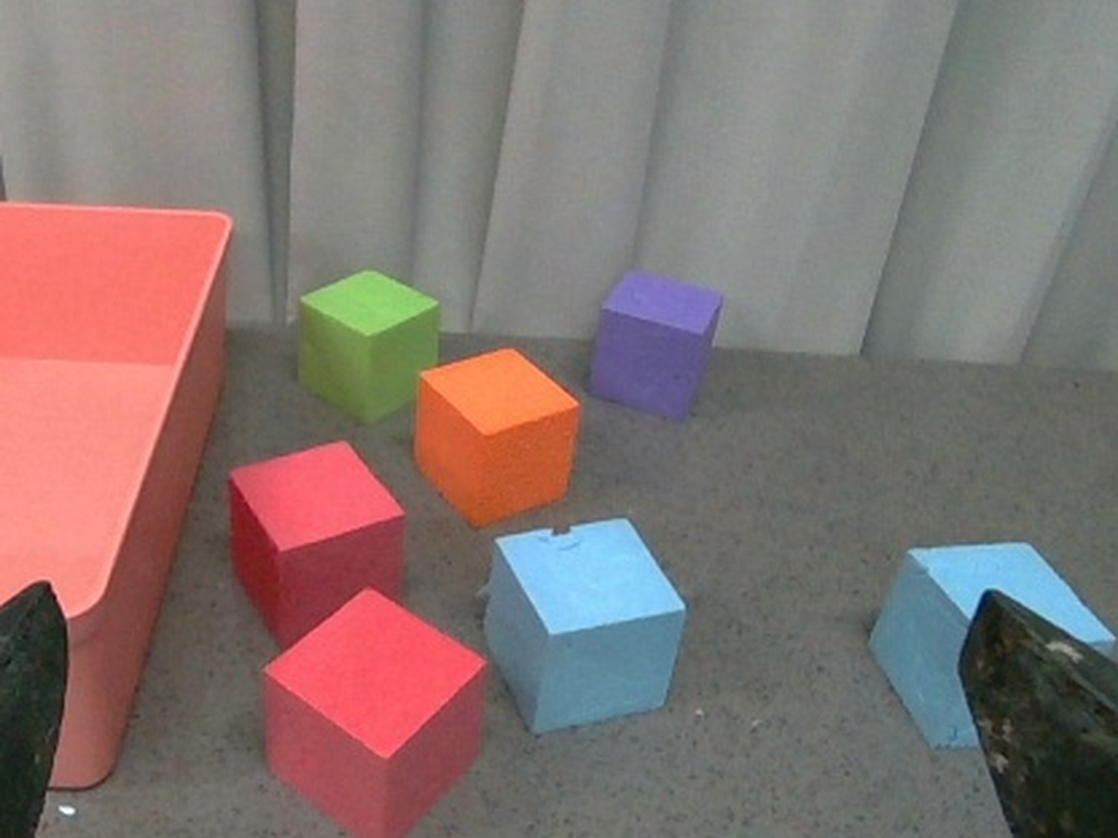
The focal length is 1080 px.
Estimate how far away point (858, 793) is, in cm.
42.7
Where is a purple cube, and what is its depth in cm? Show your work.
Pixel: (657, 320)
Endpoints: (637, 407), (669, 279)
Size in the image = √((669 - 637)² + (407 - 279)²) = 132 px
Real size ≈ 8.1 cm
Depth = focal length · real size / size in the image = 1080 · 8.1 / 132 = 66.3 cm
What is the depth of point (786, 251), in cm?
68.7
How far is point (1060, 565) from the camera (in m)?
0.557
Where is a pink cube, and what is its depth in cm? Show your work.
Pixel: (374, 702)
Endpoints: (306, 795), (437, 629)
Size in the image = √((437 - 306)² + (795 - 629)²) = 211 px
Real size ≈ 8.0 cm
Depth = focal length · real size / size in the image = 1080 · 8.0 / 211 = 40.9 cm
